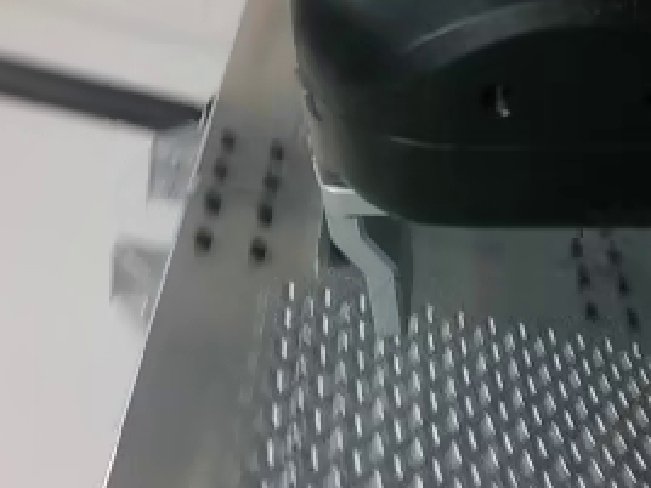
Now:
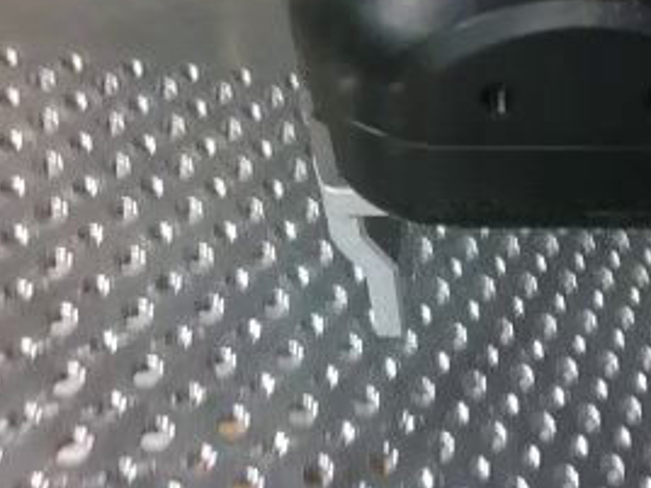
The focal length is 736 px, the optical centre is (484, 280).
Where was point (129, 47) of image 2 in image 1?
[489, 310]
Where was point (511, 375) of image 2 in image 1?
out of view
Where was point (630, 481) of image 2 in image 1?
out of view
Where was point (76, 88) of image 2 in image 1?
[461, 336]
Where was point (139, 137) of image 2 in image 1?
[493, 372]
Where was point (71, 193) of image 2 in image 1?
[458, 404]
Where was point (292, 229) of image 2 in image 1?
[575, 445]
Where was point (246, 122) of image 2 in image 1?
[551, 367]
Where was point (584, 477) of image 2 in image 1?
out of view
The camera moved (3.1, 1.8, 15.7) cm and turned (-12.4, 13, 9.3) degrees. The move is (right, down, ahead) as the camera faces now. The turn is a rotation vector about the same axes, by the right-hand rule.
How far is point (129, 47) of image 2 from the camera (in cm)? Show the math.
In image 1: (489, 310)
Lens distortion: small
Corrected for the turn = (489, 310) rotated by (12.4, -13, -9.3) degrees = (310, 161)
Parallax in x = 310 - 129 = 181 px
Pixels from centre = 310 - 484 = -174 px
Depth = (focal length * move right - pixels from centre * move ahead) / parallax = (736 * 3.1 - (-174) * 15.7) / 181 = (2281.6 - (-2731.8)) / 181 = 5013.4 / 181 = 27.7 cm
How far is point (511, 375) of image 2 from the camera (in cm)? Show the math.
In image 1: out of view, so can't triangulate
Depth: about 26.1 cm
